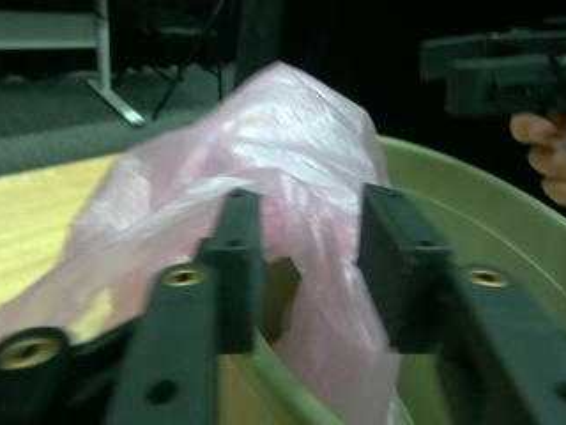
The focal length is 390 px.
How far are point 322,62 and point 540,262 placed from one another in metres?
1.326

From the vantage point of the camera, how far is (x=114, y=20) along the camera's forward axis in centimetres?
207.5

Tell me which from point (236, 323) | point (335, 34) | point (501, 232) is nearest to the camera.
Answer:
point (236, 323)

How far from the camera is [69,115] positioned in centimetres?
179.2

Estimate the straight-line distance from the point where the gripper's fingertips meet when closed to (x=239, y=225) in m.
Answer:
0.033

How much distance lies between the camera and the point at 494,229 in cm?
25.0

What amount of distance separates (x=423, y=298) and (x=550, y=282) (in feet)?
0.629

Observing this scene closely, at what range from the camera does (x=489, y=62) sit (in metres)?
0.178

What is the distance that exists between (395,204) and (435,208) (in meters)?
0.190

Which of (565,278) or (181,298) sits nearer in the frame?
(181,298)

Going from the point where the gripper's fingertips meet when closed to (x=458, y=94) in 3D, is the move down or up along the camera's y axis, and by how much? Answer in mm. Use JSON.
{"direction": "up", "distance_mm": 65}

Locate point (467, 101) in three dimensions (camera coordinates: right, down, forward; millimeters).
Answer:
(89, -53, 185)

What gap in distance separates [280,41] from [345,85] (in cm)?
33.9

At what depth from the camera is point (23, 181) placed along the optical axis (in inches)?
17.04

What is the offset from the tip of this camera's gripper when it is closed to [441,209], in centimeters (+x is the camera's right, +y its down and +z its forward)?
(10.1, -0.9, 15.4)

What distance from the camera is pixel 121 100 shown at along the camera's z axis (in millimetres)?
1970

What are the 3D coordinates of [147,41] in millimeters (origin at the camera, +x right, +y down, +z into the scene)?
(-807, -1020, 2278)

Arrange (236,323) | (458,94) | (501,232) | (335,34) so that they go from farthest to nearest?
(335,34), (501,232), (458,94), (236,323)

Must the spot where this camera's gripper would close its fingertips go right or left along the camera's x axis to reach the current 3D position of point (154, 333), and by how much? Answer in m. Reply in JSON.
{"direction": "left", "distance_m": 0.029}

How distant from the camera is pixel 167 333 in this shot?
59 millimetres

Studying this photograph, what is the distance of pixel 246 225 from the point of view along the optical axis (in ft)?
0.286

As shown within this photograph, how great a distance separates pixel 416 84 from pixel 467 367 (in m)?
1.221

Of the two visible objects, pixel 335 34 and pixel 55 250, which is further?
pixel 335 34

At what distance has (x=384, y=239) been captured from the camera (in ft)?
0.287

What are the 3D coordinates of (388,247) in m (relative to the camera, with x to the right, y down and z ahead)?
(0.023, 0.008, 0.085)

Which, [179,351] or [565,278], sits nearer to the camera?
[179,351]

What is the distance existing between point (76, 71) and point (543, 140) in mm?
2413
